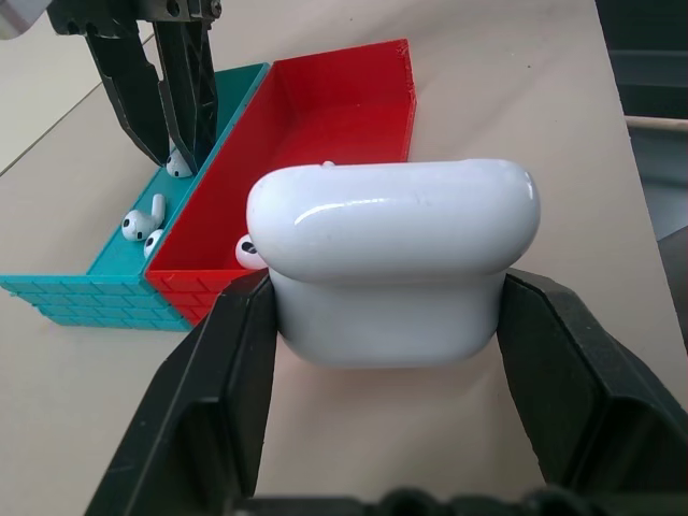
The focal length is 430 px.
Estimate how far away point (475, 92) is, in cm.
21.1
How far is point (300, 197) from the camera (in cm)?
7.0
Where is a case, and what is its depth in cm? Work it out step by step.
Pixel: (393, 258)
Edges: (267, 268), (516, 260)
Apparent size = sqrt((516 - 267)^2 + (268 - 260)^2) = 249 px
Actual size ≈ 4.3 cm
Distance = focal length * actual size / apparent size = 430 * 4.3 / 249 = 7.4 cm
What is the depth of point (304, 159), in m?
0.21
